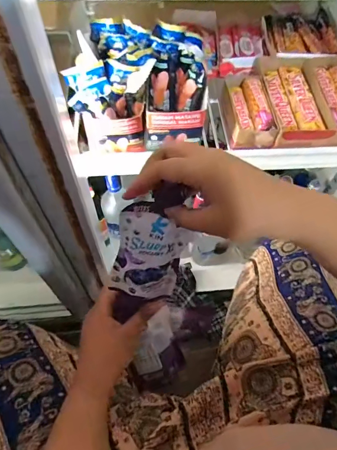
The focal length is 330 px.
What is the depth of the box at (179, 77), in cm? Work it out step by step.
Edges: (162, 21), (153, 149)
Physical size ≈ 20.2 cm
Size in pixels = √((162 - 153)² + (149 - 21)²) = 128 px
Distance from the camera = focal length × physical size / size in pixels = 330 × 20.2 / 128 = 52.1 cm
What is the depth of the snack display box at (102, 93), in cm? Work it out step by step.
Edges: (108, 19), (108, 152)
Physical size ≈ 20.7 cm
Size in pixels = 152 - 19 = 133 px
Distance from the camera = focal length × physical size / size in pixels = 330 × 20.7 / 133 = 51.4 cm
